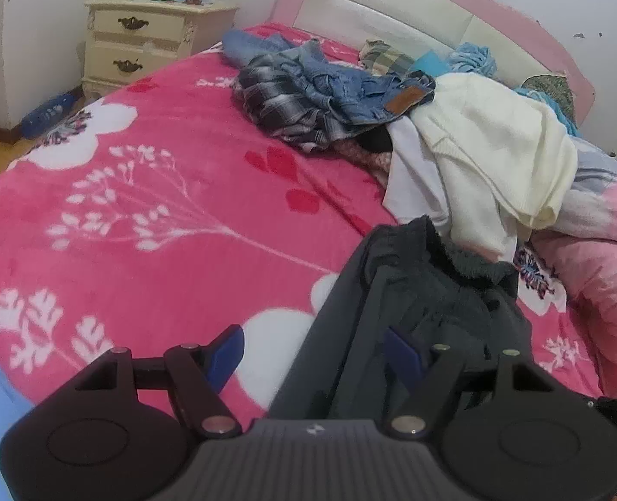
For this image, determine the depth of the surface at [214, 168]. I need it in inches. 15.6 inches, roughly.
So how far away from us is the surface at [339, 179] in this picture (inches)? 18.7 inches, roughly.
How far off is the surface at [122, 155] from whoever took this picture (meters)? Estimated at 0.352 meters.
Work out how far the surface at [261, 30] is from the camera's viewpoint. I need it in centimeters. Looks like 98.5 centimeters.
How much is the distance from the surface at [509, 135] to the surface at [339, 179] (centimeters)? Looks like 32.9 centimeters.
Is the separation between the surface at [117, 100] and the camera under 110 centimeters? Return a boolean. true
